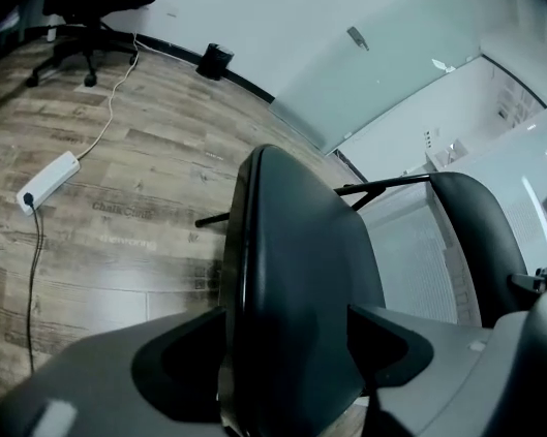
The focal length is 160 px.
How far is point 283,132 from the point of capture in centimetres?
134.3

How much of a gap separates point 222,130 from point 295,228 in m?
0.914

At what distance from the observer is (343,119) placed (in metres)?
1.433

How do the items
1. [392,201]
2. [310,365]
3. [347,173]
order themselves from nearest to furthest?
[310,365] < [392,201] < [347,173]

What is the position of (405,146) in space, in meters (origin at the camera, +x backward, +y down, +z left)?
(-1.977, -1.257, -2.141)

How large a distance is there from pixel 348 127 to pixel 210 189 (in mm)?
1672

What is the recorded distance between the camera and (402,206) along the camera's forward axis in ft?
3.398

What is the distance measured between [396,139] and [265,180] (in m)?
2.823

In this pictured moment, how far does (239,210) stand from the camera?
0.156 meters

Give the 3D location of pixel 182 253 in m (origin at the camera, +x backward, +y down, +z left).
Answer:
(-0.451, 0.106, 0.288)

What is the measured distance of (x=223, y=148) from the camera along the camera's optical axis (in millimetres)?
774

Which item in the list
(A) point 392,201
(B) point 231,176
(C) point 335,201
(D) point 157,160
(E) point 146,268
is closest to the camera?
(C) point 335,201

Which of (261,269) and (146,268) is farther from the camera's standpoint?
(146,268)

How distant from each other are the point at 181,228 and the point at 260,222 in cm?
44.8

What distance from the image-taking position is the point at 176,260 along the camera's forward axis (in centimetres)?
43.0

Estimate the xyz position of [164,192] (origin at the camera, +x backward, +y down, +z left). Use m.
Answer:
(-0.494, -0.096, 0.379)

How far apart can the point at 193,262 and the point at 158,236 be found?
138mm

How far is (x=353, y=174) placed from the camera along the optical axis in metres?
2.483

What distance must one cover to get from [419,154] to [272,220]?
11.347ft

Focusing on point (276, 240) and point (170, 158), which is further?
point (170, 158)

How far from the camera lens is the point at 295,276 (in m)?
0.142

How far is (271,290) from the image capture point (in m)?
0.118

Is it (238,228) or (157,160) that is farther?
(157,160)
